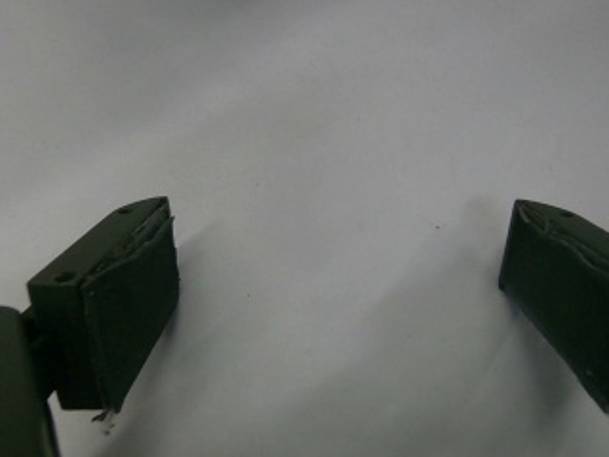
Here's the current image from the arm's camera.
Compute the depth of the point at 273,61 in camera coordinates. roughly 13.4 centimetres
Checking: how far is the point at 23,318 from my camera right now? roughly 6.3 centimetres
which one is more distant the point at 276,307 or the point at 373,139 the point at 373,139
How far apart, point to point, are the point at 373,139 and the point at 273,61? roughly 4.4 centimetres
The point at 255,358 — depth? roughly 9.4 centimetres
In terms of distance from the camera, by what margin does the point at 387,218 exceed the point at 573,349? roughly 3.7 centimetres
